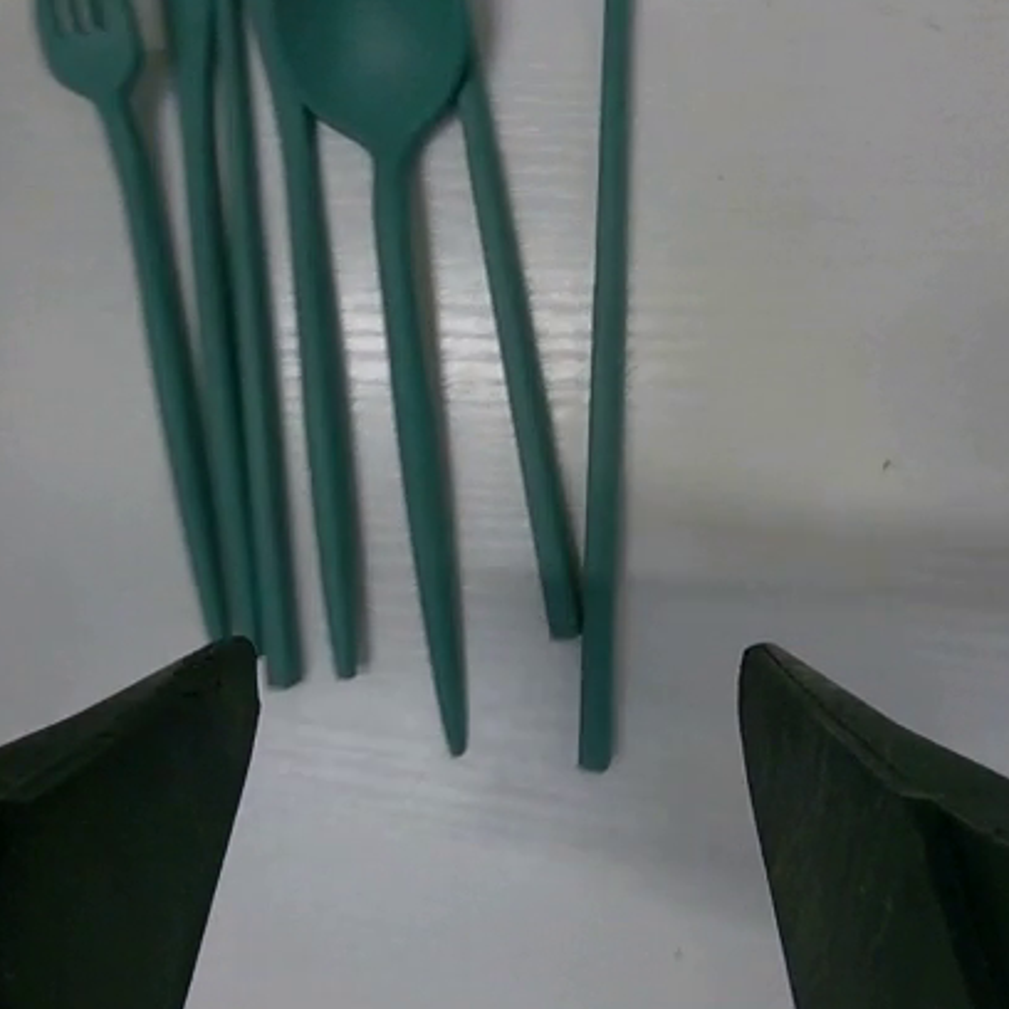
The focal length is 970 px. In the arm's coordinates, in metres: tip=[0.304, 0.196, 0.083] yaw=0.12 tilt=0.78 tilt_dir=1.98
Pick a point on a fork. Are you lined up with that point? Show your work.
Fork: at (90, 33)
Where the gripper would land, going straight down: (583, 591)
Offset right in the picture ≈ -0.104 m
Offset up in the picture ≈ 0.117 m
Picture right, in the arm's axes = (cos(yaw), sin(yaw)) = (cos(0.12), sin(0.12)) = (0.993, 0.120)
Picture up, in the arm's axes = (-sin(yaw), cos(yaw)) = (-0.120, 0.993)
Move = offset right * picture right + offset up * picture up = -0.104 * (0.993, 0.120) + 0.117 * (-0.120, 0.993) = (-0.117, 0.104) m
Goal = tip + move = (0.304, 0.196) + (-0.117, 0.104) = (0.187, 0.300) m
Distance to move = sqrt((-0.117)^2 + 0.104^2) = 0.157 m
Lined up (within 0.02 m)? 0.157 >= 0.02, so no
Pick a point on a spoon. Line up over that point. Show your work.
Spoon: at (374, 28)
Where the gripper would land, going straight down: (583, 591)
Offset right in the picture ≈ -0.040 m
Offset up in the picture ≈ 0.114 m
Picture right, in the arm's axes = (cos(yaw), sin(yaw)) = (cos(0.12), sin(0.12)) = (0.993, 0.120)
Picture up, in the arm's axes = (-sin(yaw), cos(yaw)) = (-0.120, 0.993)
Move = offset right * picture right + offset up * picture up = -0.040 * (0.993, 0.120) + 0.114 * (-0.120, 0.993) = (-0.053, 0.108) m
Goal = tip + move = (0.304, 0.196) + (-0.053, 0.108) = (0.251, 0.304) m
Distance to move = sqrt((-0.053)^2 + 0.108^2) = 0.120 m
Lined up already (within 0.02 m)? 0.120 >= 0.02, so no
